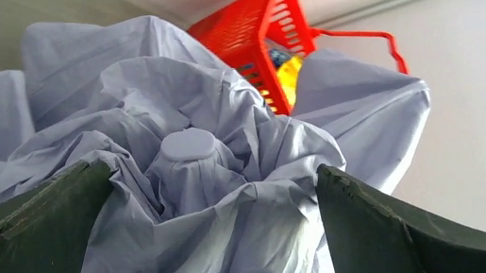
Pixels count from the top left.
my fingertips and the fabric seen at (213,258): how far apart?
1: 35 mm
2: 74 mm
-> 1: 35 mm
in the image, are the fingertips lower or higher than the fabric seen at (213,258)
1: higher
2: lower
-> 1: higher
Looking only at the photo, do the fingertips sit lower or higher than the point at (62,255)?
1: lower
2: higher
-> 2: higher
